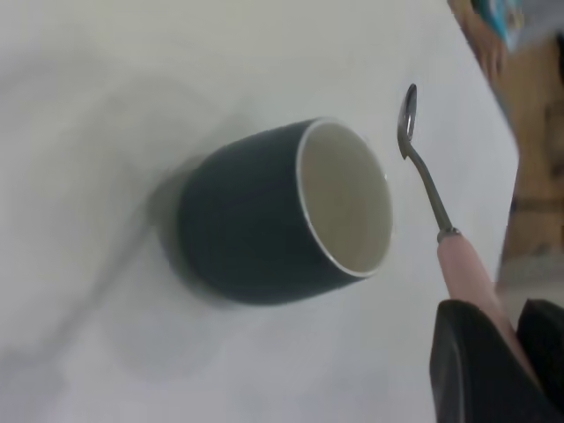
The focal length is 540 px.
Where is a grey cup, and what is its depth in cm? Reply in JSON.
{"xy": [256, 217], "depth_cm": 25.5}
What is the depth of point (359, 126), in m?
0.480
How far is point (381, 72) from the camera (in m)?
0.540
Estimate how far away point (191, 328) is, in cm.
29.4
